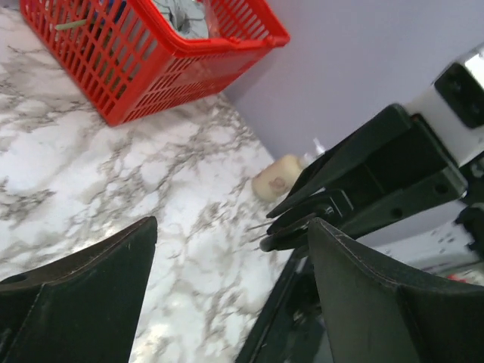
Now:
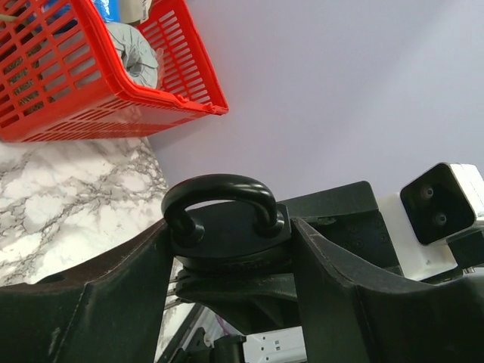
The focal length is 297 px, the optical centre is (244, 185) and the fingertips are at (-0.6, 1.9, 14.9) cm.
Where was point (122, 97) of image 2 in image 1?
[179, 55]
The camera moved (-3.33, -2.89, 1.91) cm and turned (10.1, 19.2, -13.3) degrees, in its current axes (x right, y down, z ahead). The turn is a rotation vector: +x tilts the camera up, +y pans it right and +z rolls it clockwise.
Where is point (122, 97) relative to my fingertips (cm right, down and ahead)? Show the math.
Same point in image 1: (179, 55)
Lens distortion: small
With the camera's turn undone = (179, 55) rotated by (-10.1, -19.2, 13.3) degrees = (101, 78)
Parallax in x = 101 - 122 = -21 px
Pixels from centre = 101 - 244 = -143 px
Depth = (focal length · move right - pixels from centre · move ahead) / parallax = (297 · (-3.33) - (-143) · 1.91) / (-21) = (-989.01 - (-273.13)) / (-21) = -715.88 / (-21) = 34.1 cm
Right of the camera = (x - centre x) · depth / focal length = (122 - 244) · 34.1 / 297 = -14.0 cm
Down from the camera = (y - centre y) · depth / focal length = (97 - 185) · 34.1 / 297 = -10.1 cm
From the fingertips = (right, down, depth) - fingertips = (-14.0, -10.1, 34.1) - (-0.6, 1.9, 14.9) = (-13.4, -12.0, 19.2) cm
Would closing now pinch that exact spot? no
